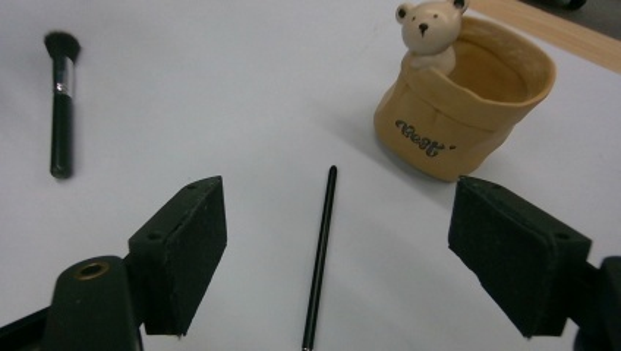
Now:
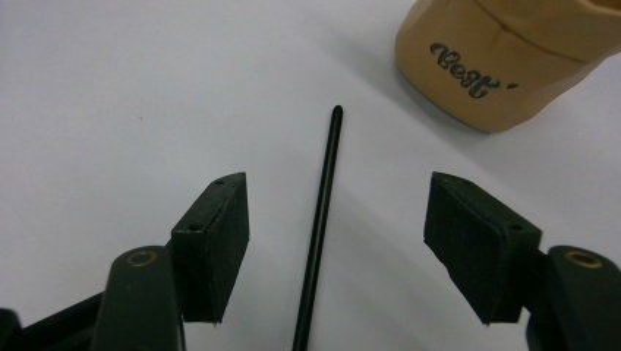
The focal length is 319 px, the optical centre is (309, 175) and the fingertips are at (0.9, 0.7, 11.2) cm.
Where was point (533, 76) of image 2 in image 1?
[464, 141]
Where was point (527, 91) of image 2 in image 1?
[464, 150]
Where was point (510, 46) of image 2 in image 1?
[444, 122]
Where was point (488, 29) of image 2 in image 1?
[428, 112]
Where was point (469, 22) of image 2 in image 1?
[416, 107]
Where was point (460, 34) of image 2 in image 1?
[412, 114]
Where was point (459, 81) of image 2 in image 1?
[417, 145]
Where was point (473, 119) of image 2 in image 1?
[435, 172]
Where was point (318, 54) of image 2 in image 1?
[317, 129]
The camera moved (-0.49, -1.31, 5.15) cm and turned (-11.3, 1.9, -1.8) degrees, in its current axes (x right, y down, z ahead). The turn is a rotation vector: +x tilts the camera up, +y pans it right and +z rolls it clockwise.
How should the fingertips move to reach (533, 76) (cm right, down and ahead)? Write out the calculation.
Match in image 1: (464, 141)
Lens distortion: small
With the camera's turn undone = (464, 141) rotated by (11.3, -1.9, 1.8) degrees = (459, 81)
Shift in x = 459 − 533 = -74 px
Pixels from centre = 459 − 309 = 150 px
Depth = (focal length × move right − pixels from centre × move ahead) ÷ shift = (319 × (-0.49) − 150 × 5.15) ÷ (-74) = (-156.31 − 772.5) ÷ (-74) = -928.81 ÷ (-74) = 12.6 cm
Right of the camera = (x − centre x) × depth ÷ focal length = (533 − 309) × 12.6 ÷ 319 = 8.8 cm
Down from the camera = (y − centre y) × depth ÷ focal length = (76 − 175) × 12.6 ÷ 319 = -3.9 cm
From the fingertips = (right, down, depth) − fingertips = (8.8, -3.9, 12.6) − (0.9, 0.7, 11.2) = (7.9, -4.6, 1.4) cm
If I closed now, would that point be between the fingertips? no
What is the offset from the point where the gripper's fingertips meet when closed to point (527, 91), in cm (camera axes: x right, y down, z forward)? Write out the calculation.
Match in image 1: (464, 150)
Lens distortion: small
With the camera's turn undone = (464, 150) rotated by (11.3, -1.9, 1.8) degrees = (458, 91)
Shift in x = 458 − 527 = -69 px
Pixels from centre = 458 − 309 = 149 px
Depth = (focal length × move right − pixels from centre × move ahead) ÷ shift = (319 × (-0.49) − 149 × 5.15) ÷ (-69) = (-156.31 − 767.35) ÷ (-69) = -923.66 ÷ (-69) = 13.4 cm
Right of the camera ≈ 9.3 cm
Down from the camera ≈ -3.6 cm
From the fingertips = (right, down, depth) − fingertips = (9.3, -3.6, 13.4) − (0.9, 0.7, 11.2) = (8.4, -4.3, 2.2) cm
If I closed now, would that point be between the fingertips? no
